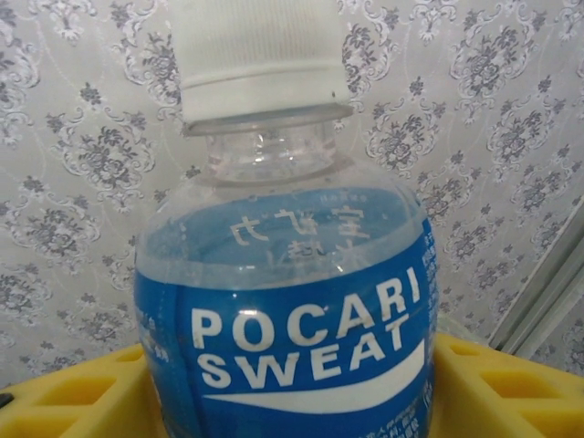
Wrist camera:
From where this photo was taken, how far away is point 440,187?

341 mm or so.

Depth reading at point 512,111?

Somewhere near 304 mm.

How far are point 455,207 and point 440,187 from each other?

Roughly 37 mm.

Work out which of point 33,407 and point 129,109 is closer to the camera.

Closer: point 33,407

